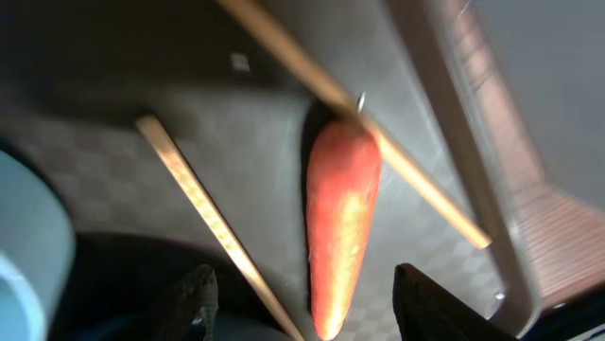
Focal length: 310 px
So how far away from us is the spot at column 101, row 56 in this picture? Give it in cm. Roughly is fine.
11 cm

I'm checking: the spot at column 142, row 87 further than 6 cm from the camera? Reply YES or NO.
YES

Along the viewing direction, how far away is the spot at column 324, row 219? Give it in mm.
136 mm

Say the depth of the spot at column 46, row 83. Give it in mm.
114 mm

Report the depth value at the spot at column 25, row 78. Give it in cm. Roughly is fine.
11 cm

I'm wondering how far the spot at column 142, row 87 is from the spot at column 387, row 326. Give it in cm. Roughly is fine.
21 cm

